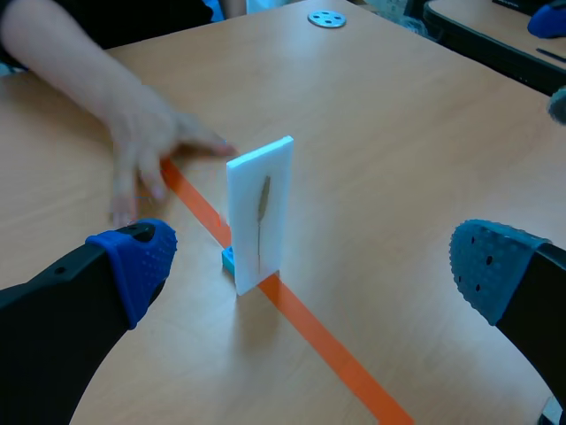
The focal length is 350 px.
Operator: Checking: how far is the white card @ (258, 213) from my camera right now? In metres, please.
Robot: 0.241 m.
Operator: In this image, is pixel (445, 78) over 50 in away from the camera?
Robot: No.
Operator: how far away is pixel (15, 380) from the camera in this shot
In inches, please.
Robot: 2.4 in.
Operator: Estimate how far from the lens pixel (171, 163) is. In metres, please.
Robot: 0.395 m.
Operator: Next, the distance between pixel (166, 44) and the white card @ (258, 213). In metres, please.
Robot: 0.459 m.
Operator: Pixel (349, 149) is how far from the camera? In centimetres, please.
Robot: 44.0 cm.
